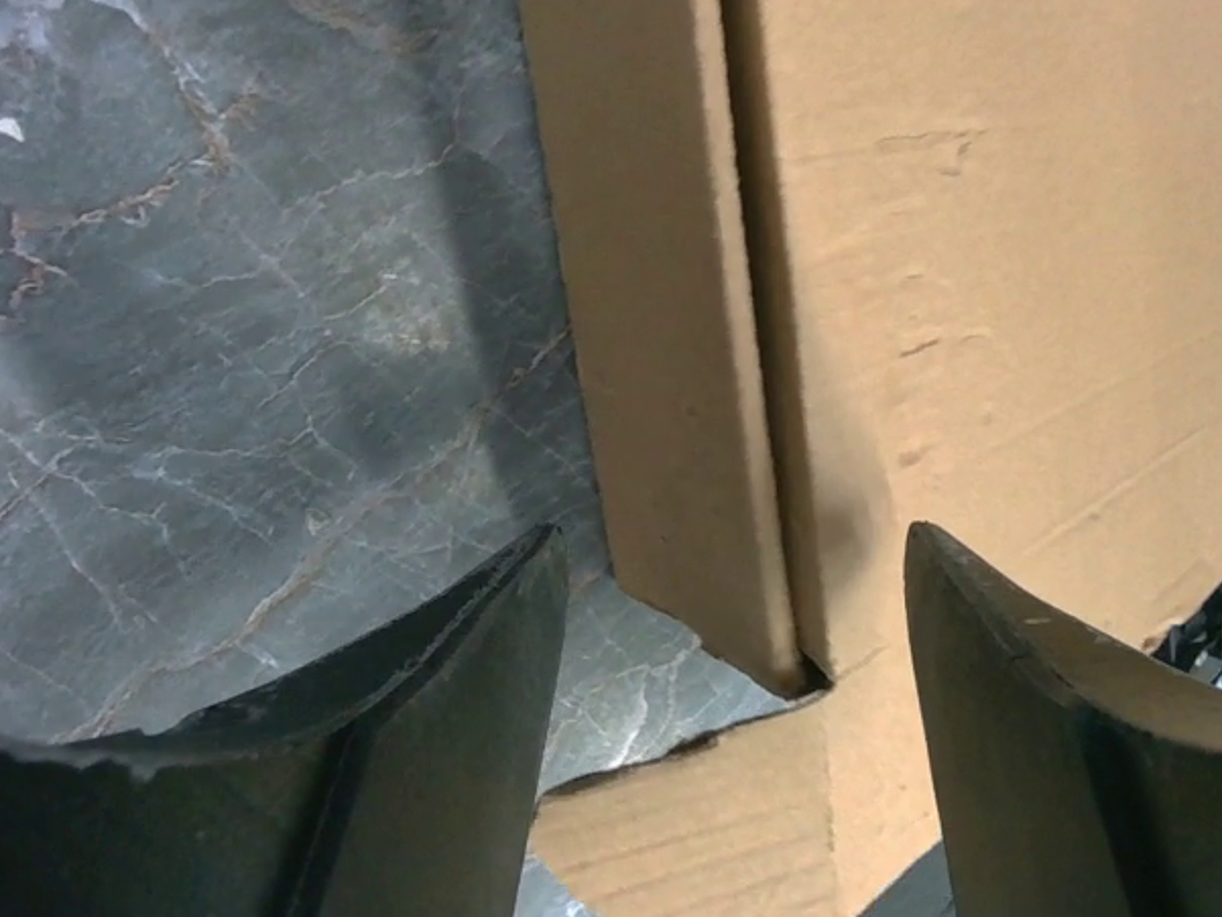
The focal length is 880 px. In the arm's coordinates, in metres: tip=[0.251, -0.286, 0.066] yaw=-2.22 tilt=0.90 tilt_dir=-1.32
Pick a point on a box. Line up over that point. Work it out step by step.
Box: at (954, 186)
Where the gripper would land: (719, 535)
Error right in the image ≈ 0.043 m
Error up in the image ≈ 0.059 m
Image right, in the arm's axes = (cos(yaw), sin(yaw)) = (cos(-2.22), sin(-2.22)) = (-0.605, -0.797)
Image up, in the arm's axes = (-sin(yaw), cos(yaw)) = (0.797, -0.605)
Move = error right * image right + error up * image up = 0.043 * (-0.605, -0.797) + 0.059 * (0.797, -0.605) = (0.021, -0.070) m
New position = tip + move = (0.251, -0.286) + (0.021, -0.070) = (0.272, -0.356) m
Length of the move = sqrt(0.021^2 + (-0.070)^2) = 0.073 m
Lined up already (within 0.02 m)? 0.073 >= 0.02, so no
